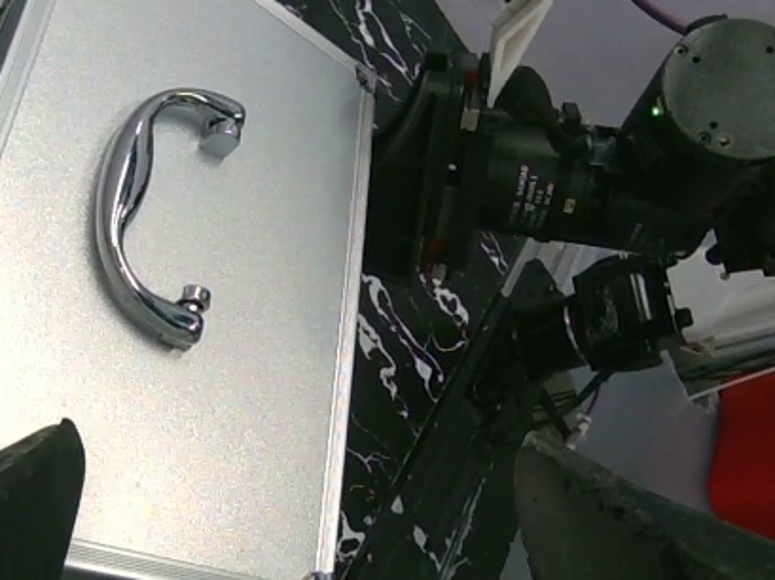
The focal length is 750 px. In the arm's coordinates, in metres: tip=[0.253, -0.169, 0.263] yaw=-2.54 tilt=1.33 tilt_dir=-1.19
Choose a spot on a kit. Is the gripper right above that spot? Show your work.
Kit: pixel (150, 137)
Spot straight below the gripper: (91, 503)
Gap right in the picture ≈ 0.003 m
Gap up in the picture ≈ 0.123 m
Picture right, in the arm's axes = (cos(yaw), sin(yaw)) = (cos(-2.54), sin(-2.54)) = (-0.824, -0.566)
Picture up, in the arm's axes = (-sin(yaw), cos(yaw)) = (0.566, -0.824)
Move = gap right × picture right + gap up × picture up = 0.003 × (-0.824, -0.566) + 0.123 × (0.566, -0.824) = (0.067, -0.103) m
New position = tip + move = (0.253, -0.169) + (0.067, -0.103) = (0.320, -0.272) m
Length of the move = √(0.067² + (-0.103)²) = 0.123 m
Lined up (within 0.02 m)? 0.123 ≥ 0.02, so no
